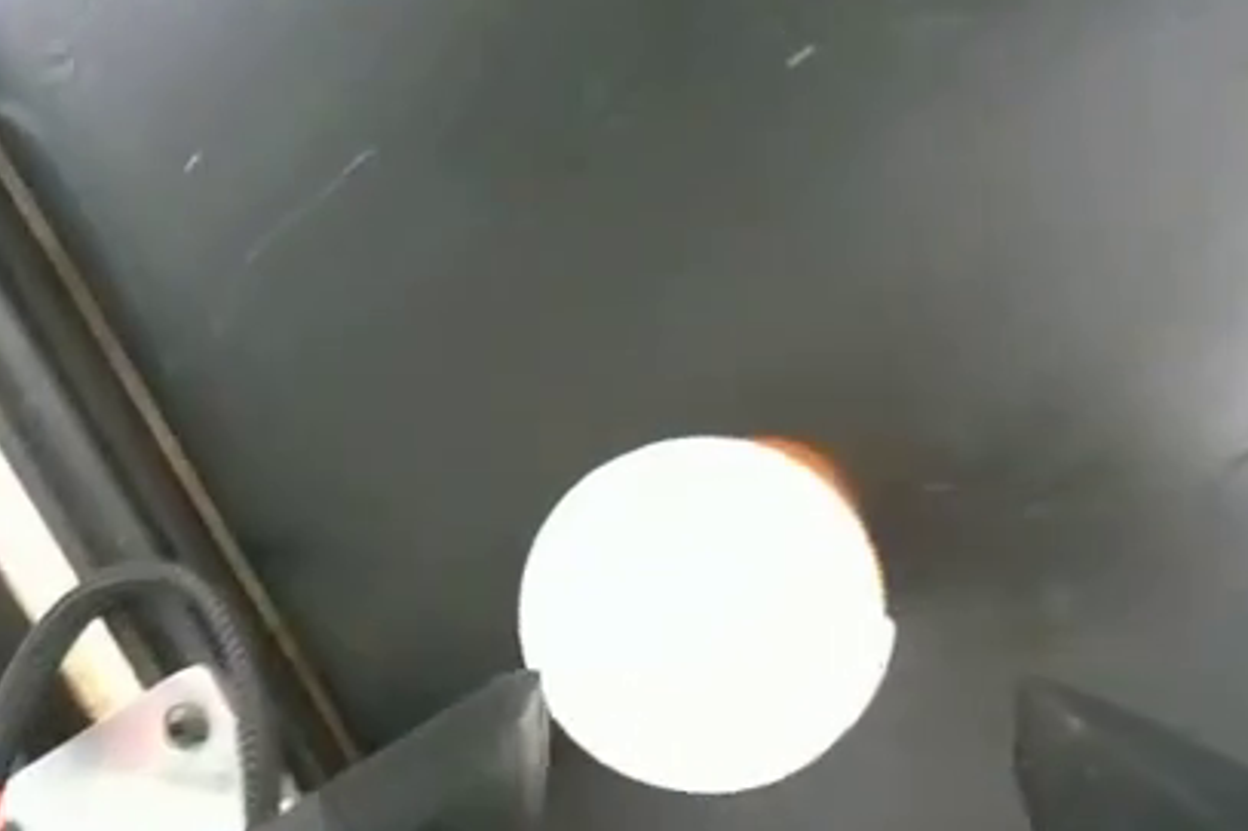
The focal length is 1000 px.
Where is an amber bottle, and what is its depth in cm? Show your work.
Location: (709, 614)
Endpoints: (625, 456), (786, 777)
Apparent size = sqrt((786 - 625)^2 + (777 - 456)^2) = 359 px
Physical size: about 4.3 cm
Distance = focal length * physical size / apparent size = 1000 * 4.3 / 359 = 12.0 cm
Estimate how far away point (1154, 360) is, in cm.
16.8
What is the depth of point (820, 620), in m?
0.118
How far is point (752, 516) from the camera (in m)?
0.118
